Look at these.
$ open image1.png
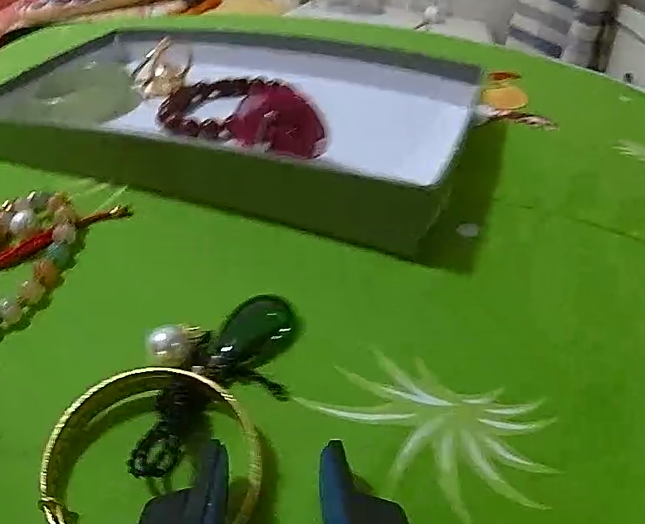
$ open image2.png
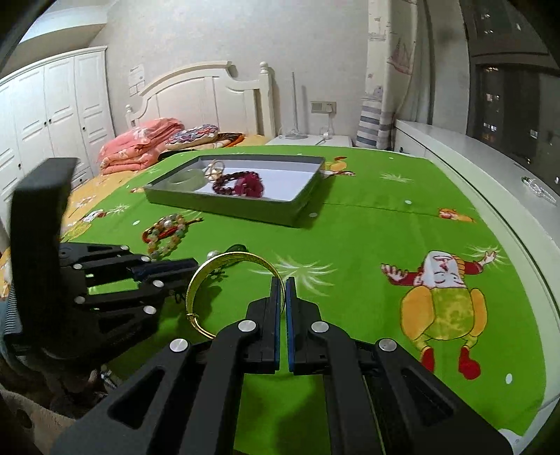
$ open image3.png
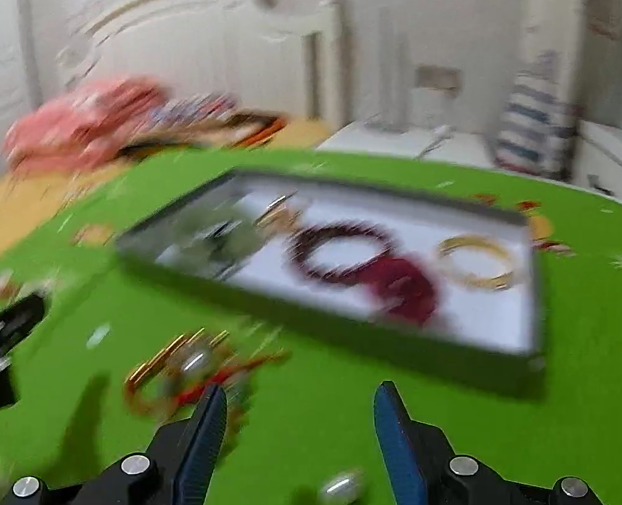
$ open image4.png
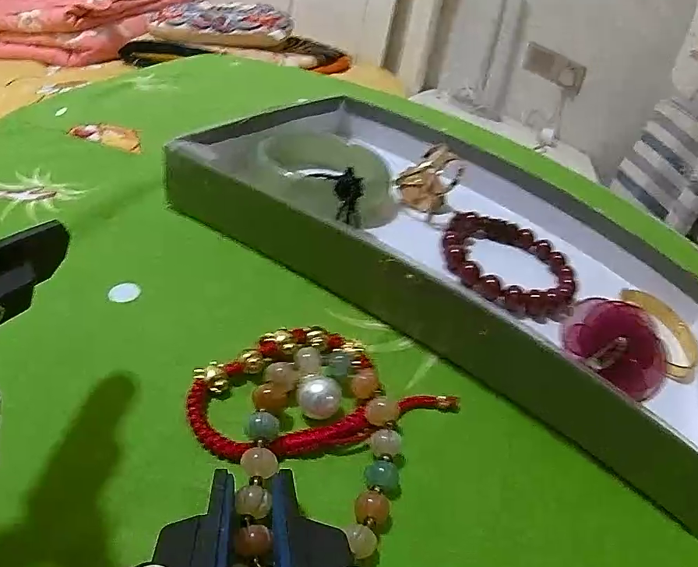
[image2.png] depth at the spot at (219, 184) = 360 mm
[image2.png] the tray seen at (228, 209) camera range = 274 mm
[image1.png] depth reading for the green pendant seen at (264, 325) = 163 mm
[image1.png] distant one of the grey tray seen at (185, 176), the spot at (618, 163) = the spot at (618, 163)
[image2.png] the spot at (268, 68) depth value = 1186 mm
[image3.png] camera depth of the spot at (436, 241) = 297 mm
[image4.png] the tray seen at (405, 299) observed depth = 179 mm
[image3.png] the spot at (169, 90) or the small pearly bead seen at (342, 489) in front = the small pearly bead seen at (342, 489)
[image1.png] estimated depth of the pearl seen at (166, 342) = 149 mm
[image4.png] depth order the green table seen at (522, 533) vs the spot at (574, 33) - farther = the spot at (574, 33)
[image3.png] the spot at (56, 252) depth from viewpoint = 333 mm
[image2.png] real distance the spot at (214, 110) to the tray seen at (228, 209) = 1531 mm
